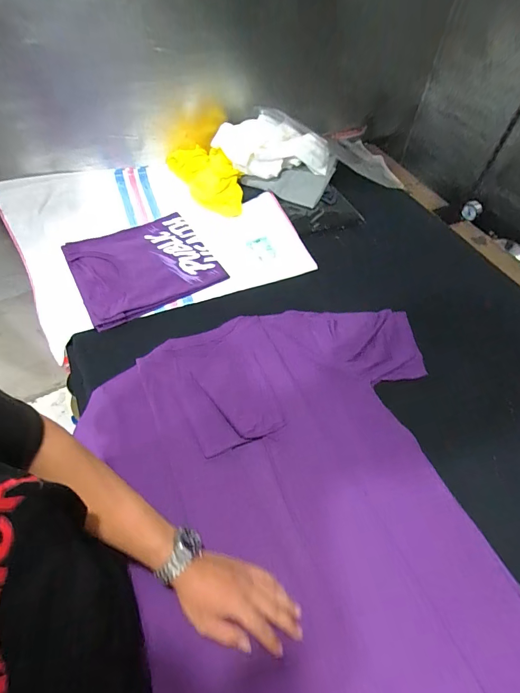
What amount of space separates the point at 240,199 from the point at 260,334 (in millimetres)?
469

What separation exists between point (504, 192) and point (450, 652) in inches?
48.58

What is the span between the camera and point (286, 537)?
57.1cm

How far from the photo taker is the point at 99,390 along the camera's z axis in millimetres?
686

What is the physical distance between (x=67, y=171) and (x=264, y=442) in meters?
0.837

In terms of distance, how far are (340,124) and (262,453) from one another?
1.187 m

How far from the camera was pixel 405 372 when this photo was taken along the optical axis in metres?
0.719

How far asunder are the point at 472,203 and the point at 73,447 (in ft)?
4.212

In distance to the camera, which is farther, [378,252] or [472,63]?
[472,63]

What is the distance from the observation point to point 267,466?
2.030ft

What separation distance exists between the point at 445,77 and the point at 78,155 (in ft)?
4.153

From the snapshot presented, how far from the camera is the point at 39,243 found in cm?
100.9

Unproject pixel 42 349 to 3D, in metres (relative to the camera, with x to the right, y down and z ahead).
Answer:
(-0.810, 0.013, 1.303)

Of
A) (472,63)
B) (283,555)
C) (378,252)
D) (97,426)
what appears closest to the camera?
(283,555)

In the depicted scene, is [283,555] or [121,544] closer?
[121,544]

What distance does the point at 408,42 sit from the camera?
42.93 inches

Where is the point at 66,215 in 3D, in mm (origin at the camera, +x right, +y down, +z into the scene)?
(-540, -366, 981)

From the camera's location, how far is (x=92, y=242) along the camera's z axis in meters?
0.863

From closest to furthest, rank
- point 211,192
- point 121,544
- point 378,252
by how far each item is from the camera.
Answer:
point 121,544
point 378,252
point 211,192

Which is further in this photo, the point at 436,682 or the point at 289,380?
the point at 289,380

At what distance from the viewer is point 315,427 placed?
642 mm

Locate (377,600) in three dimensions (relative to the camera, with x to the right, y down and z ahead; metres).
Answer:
(0.171, 0.370, 0.510)

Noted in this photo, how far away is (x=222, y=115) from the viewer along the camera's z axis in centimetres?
93.0
